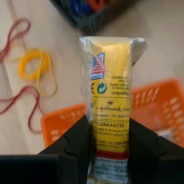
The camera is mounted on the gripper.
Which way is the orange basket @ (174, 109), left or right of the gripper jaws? right
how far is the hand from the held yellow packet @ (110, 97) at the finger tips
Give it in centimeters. 3.3
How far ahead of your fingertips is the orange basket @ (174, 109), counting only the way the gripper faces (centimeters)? 6.8
